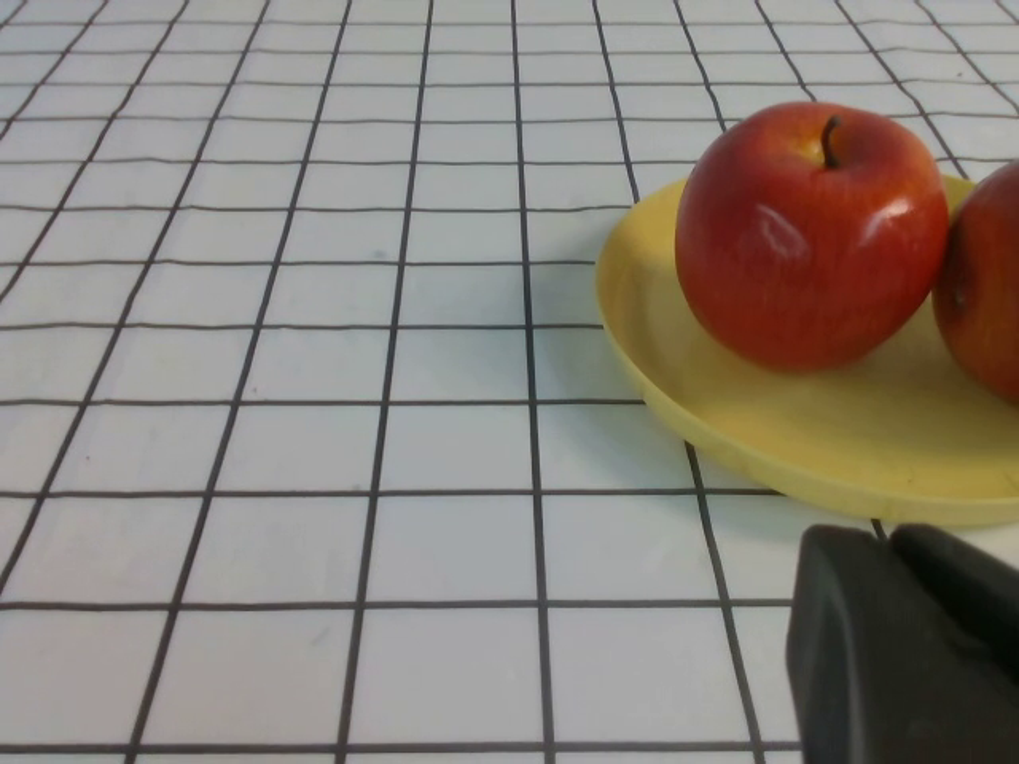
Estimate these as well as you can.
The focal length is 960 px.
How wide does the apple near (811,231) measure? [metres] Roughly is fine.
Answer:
I'd put it at 0.08 m.
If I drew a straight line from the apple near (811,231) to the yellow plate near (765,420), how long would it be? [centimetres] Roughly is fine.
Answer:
Just about 6 cm.
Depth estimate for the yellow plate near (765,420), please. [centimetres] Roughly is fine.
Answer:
Estimated at 30 cm.
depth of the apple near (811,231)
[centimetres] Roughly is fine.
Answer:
Approximately 27 cm.
